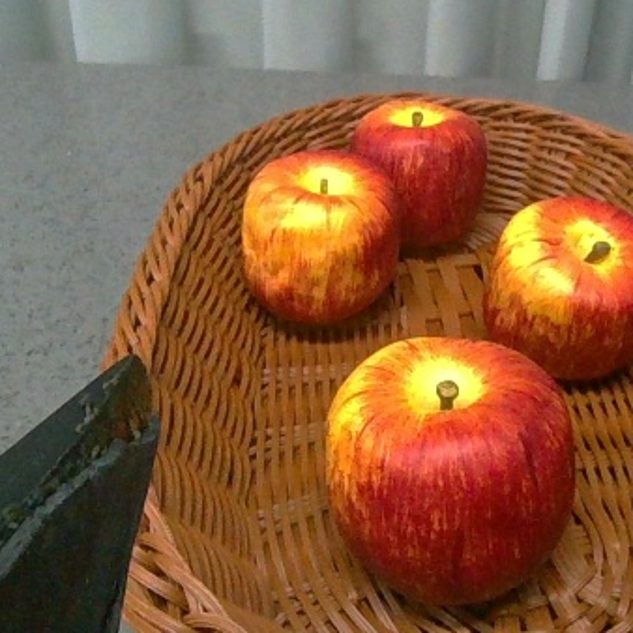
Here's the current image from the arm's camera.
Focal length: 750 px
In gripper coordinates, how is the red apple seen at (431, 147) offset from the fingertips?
right by 0.013m, down by 0.077m and forward by 0.234m
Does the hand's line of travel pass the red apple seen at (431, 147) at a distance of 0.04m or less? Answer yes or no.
no
